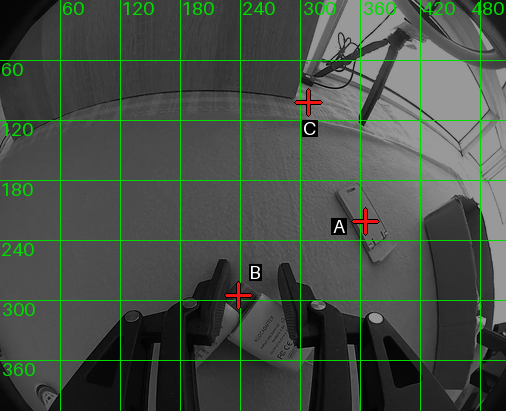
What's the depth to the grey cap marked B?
0.104 metres.

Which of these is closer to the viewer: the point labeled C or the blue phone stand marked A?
The blue phone stand marked A.

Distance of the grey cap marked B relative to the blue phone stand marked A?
0.129 metres.

